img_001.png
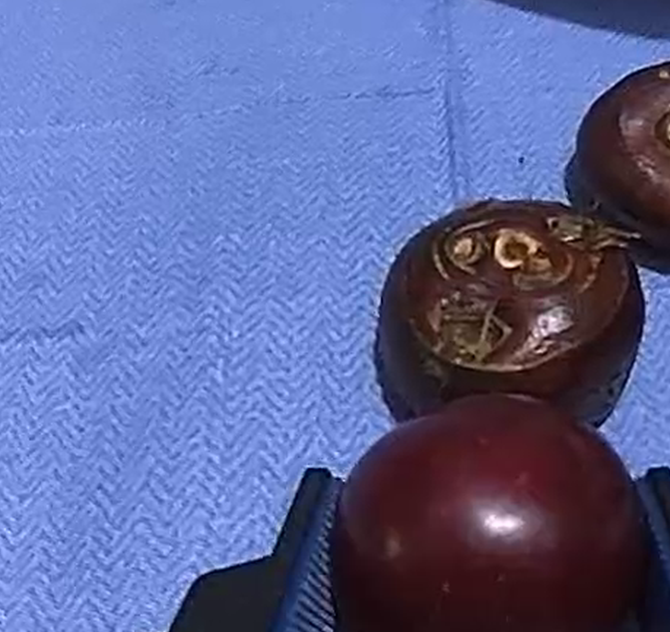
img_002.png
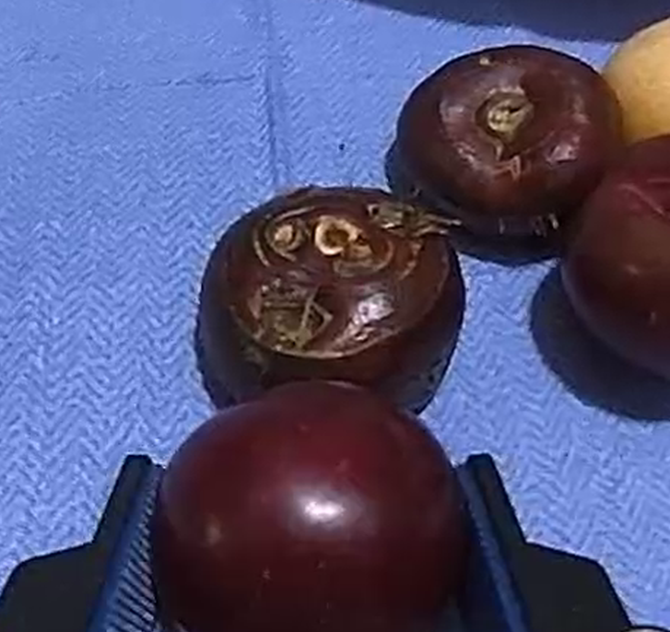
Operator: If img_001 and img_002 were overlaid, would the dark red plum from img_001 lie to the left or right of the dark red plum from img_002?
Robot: Right
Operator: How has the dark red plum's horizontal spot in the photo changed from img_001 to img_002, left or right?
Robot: Left
